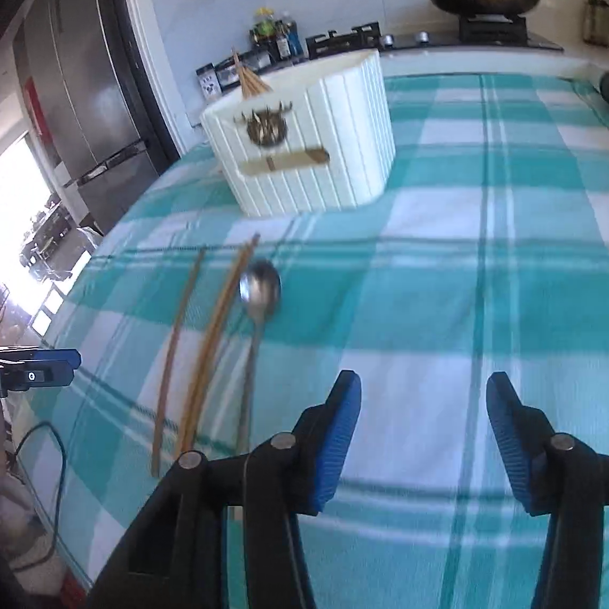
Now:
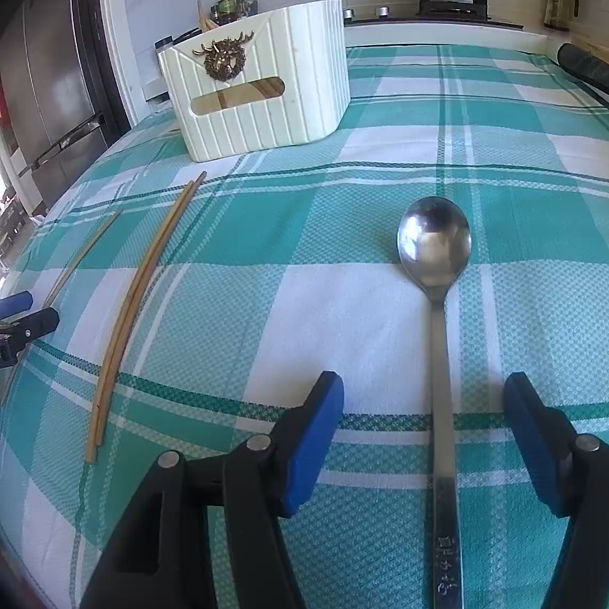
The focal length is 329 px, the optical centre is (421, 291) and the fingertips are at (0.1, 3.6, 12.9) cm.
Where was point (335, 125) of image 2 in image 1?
[382, 187]
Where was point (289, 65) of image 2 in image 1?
[332, 137]
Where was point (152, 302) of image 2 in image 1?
[221, 373]
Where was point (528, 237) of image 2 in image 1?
[558, 328]
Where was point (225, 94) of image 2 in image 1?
[271, 158]
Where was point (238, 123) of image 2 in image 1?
[287, 187]
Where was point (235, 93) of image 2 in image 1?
[281, 159]
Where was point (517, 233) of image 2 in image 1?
[548, 323]
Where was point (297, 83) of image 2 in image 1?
[342, 154]
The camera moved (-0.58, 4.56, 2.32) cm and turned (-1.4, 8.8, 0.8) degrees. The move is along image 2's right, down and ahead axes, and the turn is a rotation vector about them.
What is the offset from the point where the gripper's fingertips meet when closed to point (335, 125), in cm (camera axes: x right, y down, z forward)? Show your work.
In image 1: (382, 187)
Lens distortion: too large to triangulate
Depth ≈ 25.9 cm
Right of the camera ≈ -7.7 cm
Down from the camera ≈ -14.8 cm
From the fingertips = (right, down, depth) − fingertips = (-7.7, -14.8, 25.9) − (0.1, 3.6, 12.9) = (-7.8, -18.4, 13.0) cm
Between the fingers? no
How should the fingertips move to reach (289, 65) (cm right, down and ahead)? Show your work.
In image 1: (332, 137)
Lens distortion: too large to triangulate
Depth ≈ 19.1 cm
Right of the camera ≈ -10.1 cm
Down from the camera ≈ -17.2 cm
From the fingertips = (right, down, depth) − fingertips = (-10.1, -17.2, 19.1) − (0.1, 3.6, 12.9) = (-10.2, -20.8, 6.2) cm
Between the fingers? no
